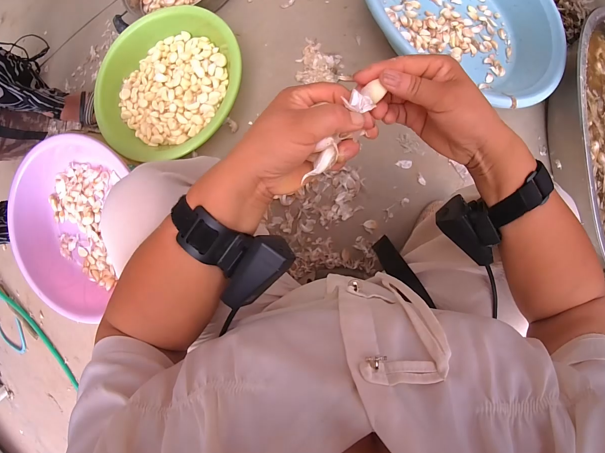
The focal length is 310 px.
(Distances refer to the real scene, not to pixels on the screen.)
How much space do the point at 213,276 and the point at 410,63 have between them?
0.231 m

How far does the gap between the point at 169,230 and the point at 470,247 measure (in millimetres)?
263

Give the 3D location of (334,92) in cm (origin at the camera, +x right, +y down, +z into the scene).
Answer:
(2.4, -10.3, 21.9)

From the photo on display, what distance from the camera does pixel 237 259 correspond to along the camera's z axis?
238 mm

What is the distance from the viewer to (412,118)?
248mm

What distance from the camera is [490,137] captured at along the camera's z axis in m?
0.195

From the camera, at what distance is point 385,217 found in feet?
2.112

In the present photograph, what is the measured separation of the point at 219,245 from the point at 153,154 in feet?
1.474

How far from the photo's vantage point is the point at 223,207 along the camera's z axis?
0.226m

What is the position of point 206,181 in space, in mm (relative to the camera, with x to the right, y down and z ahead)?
(-74, -34, 226)

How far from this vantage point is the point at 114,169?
20.78 inches

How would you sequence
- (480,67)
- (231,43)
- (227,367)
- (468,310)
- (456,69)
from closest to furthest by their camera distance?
(227,367), (456,69), (468,310), (231,43), (480,67)

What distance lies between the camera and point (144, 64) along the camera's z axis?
558 mm

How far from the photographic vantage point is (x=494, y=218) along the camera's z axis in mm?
230

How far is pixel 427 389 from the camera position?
0.146 m

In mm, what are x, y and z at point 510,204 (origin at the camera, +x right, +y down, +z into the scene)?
(174, -19, 214)

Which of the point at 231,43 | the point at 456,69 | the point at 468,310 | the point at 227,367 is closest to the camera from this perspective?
the point at 227,367

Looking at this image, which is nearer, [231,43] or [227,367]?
[227,367]

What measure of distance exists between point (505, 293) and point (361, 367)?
0.232 metres

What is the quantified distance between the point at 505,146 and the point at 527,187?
0.039 m

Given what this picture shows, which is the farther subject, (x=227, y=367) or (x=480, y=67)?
(x=480, y=67)

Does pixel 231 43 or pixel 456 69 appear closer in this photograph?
pixel 456 69

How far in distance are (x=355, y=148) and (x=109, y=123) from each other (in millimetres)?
588
